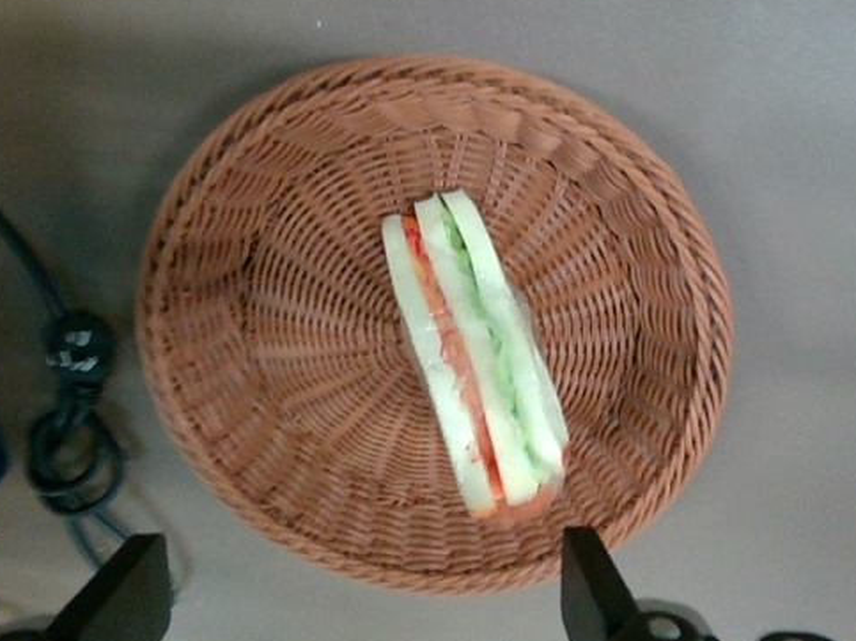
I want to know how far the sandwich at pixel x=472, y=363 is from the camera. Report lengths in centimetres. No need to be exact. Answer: Depth: 29 cm.
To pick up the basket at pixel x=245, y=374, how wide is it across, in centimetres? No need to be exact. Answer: That'd be about 29 cm.
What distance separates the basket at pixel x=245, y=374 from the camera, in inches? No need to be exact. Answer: It's roughly 15 in from the lens.
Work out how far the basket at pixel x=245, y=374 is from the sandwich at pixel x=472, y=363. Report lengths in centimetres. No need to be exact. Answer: My estimate is 16 cm.
